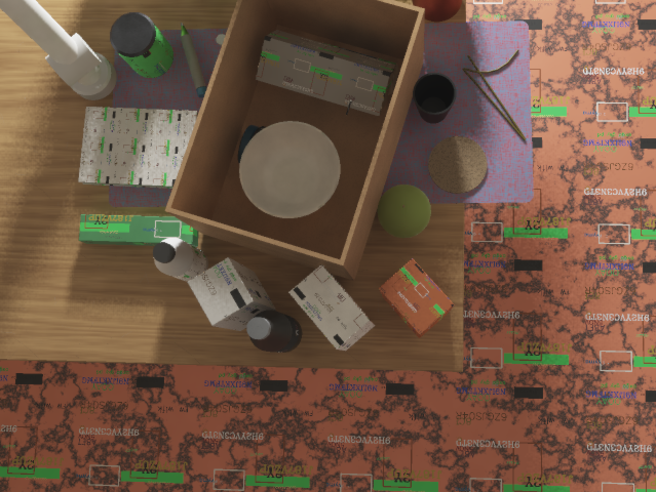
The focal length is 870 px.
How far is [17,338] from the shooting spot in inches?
56.71

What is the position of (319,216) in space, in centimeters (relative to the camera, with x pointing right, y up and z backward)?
(-1.3, 4.7, -141.4)

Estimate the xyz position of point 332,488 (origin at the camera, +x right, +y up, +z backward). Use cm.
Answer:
(1.0, -58.6, -211.0)

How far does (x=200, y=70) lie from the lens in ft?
4.786

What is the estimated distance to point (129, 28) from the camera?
1375 millimetres

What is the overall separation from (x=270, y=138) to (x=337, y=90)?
0.126 m

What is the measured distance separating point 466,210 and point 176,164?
0.946 meters

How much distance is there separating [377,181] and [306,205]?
0.116 metres

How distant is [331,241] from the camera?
1.407 metres

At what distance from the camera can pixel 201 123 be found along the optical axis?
1236mm

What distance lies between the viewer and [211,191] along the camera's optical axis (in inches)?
54.55

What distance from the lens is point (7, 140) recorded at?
1.488 metres

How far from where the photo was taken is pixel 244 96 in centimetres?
140.6

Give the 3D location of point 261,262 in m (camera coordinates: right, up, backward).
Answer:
(-0.108, -0.027, -1.417)

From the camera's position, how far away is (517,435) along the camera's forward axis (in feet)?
6.833
